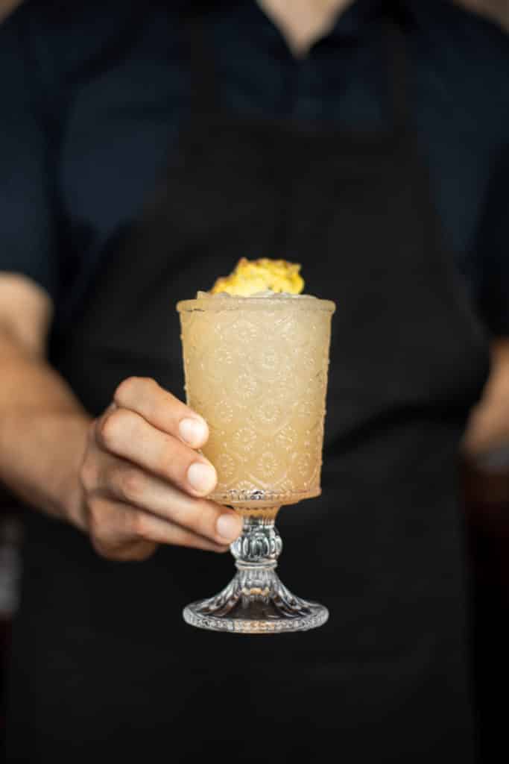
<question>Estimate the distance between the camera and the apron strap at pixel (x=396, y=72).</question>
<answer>1.228 meters</answer>
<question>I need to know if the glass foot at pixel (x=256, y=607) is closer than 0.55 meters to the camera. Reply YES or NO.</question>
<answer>NO</answer>
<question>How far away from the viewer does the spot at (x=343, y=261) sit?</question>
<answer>1.117 meters</answer>
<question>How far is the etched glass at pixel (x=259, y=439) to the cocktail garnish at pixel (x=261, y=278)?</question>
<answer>0.081 meters</answer>
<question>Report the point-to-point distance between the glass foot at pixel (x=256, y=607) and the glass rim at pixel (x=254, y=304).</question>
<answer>0.154 meters</answer>
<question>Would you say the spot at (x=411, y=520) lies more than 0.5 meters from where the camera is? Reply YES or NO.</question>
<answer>YES</answer>
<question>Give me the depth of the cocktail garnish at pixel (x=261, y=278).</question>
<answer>0.768 meters</answer>
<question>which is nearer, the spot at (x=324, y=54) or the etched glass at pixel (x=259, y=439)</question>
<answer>the etched glass at pixel (x=259, y=439)</answer>
